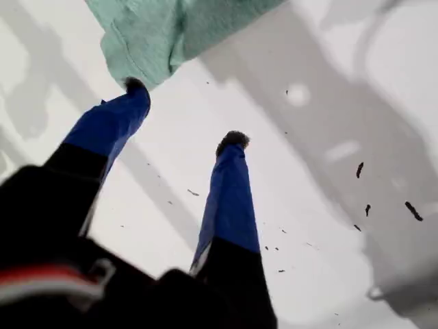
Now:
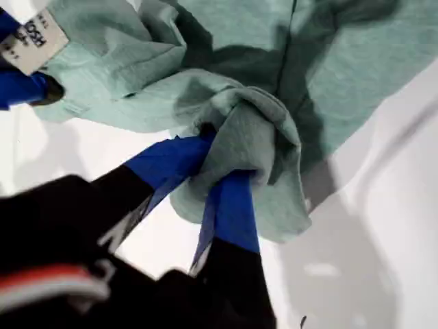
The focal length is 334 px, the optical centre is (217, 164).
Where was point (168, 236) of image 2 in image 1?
[199, 117]
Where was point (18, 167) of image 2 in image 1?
[8, 83]
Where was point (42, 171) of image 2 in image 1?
[34, 79]
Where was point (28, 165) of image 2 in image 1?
[17, 76]
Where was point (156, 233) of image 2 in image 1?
[184, 118]
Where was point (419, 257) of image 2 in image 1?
out of view
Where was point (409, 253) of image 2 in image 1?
out of view
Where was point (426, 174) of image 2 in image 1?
out of view
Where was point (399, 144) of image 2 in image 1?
out of view
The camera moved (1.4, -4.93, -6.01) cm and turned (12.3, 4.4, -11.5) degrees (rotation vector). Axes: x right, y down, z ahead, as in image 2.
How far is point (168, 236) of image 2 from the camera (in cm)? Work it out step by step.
Match in image 1: (199, 117)
Lens distortion: small
With the camera's turn undone = (199, 117) rotated by (-12.3, -4.4, 11.5) degrees = (176, 183)
Shift in y = 183 - 236 = -53 px
Pixels from centre = 183 - 164 = 19 px
Depth = (focal length × move down - pixels from centre × move ahead) / shift = (334 × (-4.93) - 19 × (-6.01)) / (-53) = (-1646.62 - (-114.19)) / (-53) = -1532.43 / (-53) = 28.9 cm
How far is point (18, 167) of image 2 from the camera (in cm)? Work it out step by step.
Match in image 1: (8, 83)
Lens distortion: small
With the camera's turn undone = (8, 83) rotated by (-12.3, -4.4, 11.5) degrees = (-6, 111)
Shift in y = 111 - 167 = -56 px
Pixels from centre = 111 - 164 = -53 px
Depth = (focal length × move down - pixels from centre × move ahead) / shift = (334 × (-4.93) - (-53) × (-6.01)) / (-56) = (-1646.62 - 318.53) / (-56) = -1965.15 / (-56) = 35.1 cm
